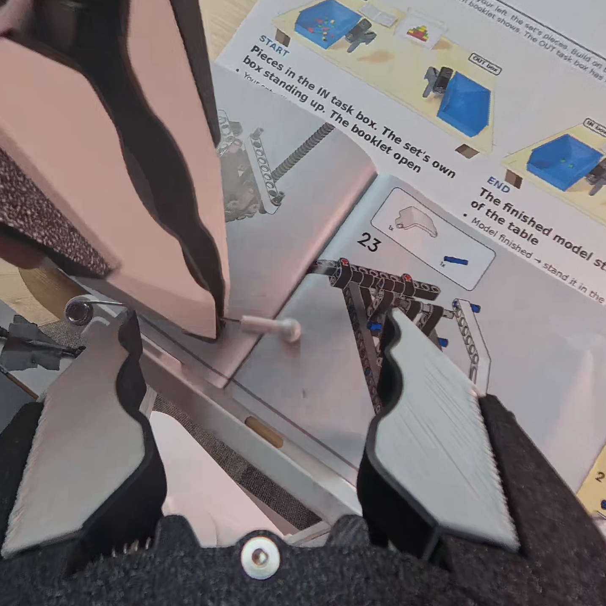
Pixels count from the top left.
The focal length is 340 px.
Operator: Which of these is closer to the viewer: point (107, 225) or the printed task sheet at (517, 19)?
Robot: Point (107, 225).
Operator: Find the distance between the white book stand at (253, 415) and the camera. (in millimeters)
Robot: Around 141 mm.
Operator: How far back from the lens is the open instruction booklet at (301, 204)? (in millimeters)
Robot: Around 156 mm.
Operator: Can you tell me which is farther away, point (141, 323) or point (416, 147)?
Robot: Point (416, 147).
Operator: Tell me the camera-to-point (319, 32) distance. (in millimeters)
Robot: Around 181 mm.
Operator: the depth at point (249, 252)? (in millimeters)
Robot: Around 149 mm.
